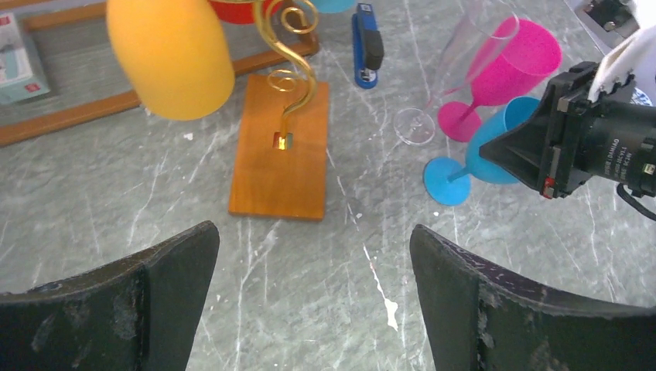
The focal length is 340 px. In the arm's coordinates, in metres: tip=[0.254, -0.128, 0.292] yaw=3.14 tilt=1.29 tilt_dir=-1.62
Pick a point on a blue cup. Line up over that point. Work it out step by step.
Blue cup: at (517, 111)
Where the gripper would land: (286, 289)
Error right in the picture ≈ 0.238 m
Error up in the picture ≈ 0.180 m
Picture right, in the arm's axes = (cos(yaw), sin(yaw)) = (cos(3.14), sin(3.14)) = (-1.000, 0.002)
Picture up, in the arm's axes = (-sin(yaw), cos(yaw)) = (-0.002, -1.000)
Move = error right * picture right + error up * picture up = 0.238 * (-1.000, 0.002) + 0.180 * (-0.002, -1.000) = (-0.238, -0.180) m
Goal = tip + move = (0.254, -0.128) + (-0.238, -0.180) = (0.016, -0.308) m
Length of the move = sqrt((-0.238)^2 + (-0.180)^2) = 0.298 m
Lined up already (within 0.02 m)? 0.298 >= 0.02, so no
